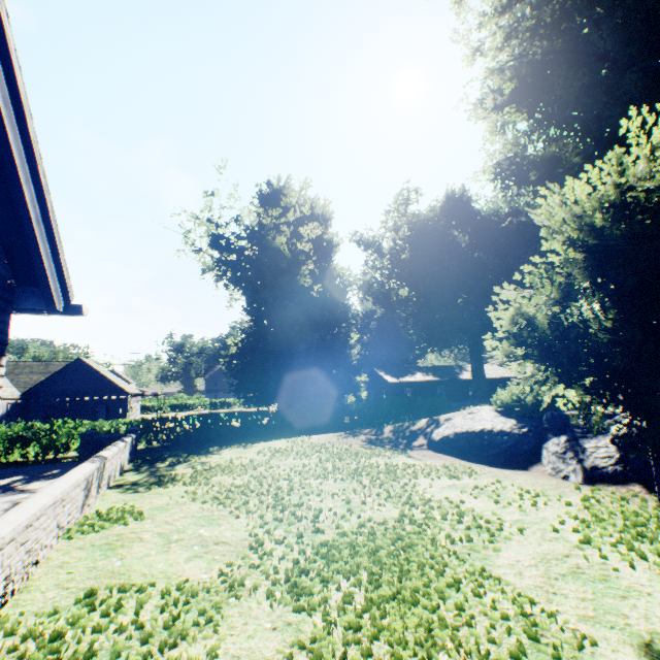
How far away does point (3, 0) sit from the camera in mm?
2523

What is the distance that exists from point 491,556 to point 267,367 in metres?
24.9

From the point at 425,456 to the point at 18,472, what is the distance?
12.7 metres

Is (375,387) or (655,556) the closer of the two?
(655,556)

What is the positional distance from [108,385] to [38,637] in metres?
43.1

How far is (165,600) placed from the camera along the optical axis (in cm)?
370

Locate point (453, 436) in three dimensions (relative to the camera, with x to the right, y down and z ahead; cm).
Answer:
(403, 349, 1078)

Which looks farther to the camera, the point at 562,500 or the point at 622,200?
the point at 562,500

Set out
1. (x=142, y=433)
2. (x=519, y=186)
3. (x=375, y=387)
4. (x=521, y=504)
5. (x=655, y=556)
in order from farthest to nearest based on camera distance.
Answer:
(x=375, y=387), (x=519, y=186), (x=142, y=433), (x=521, y=504), (x=655, y=556)

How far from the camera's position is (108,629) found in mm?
3189

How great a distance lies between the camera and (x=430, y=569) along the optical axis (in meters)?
4.05

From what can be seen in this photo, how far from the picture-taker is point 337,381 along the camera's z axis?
31172mm

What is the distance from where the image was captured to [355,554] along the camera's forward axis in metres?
4.48

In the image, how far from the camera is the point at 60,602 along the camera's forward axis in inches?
143

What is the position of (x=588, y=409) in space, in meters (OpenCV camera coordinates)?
(3.39, 1.05, 4.33)

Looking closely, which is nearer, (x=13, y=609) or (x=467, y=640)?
(x=467, y=640)

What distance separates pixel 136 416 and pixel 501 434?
48704mm

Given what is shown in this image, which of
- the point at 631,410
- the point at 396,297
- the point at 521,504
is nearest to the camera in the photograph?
the point at 631,410

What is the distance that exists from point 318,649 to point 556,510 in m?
5.02

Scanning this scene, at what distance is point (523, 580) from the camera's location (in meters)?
3.83

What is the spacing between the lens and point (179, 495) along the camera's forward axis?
291 inches

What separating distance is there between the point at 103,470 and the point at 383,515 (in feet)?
21.3

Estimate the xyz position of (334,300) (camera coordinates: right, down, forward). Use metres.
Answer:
(0.45, -2.88, 32.34)
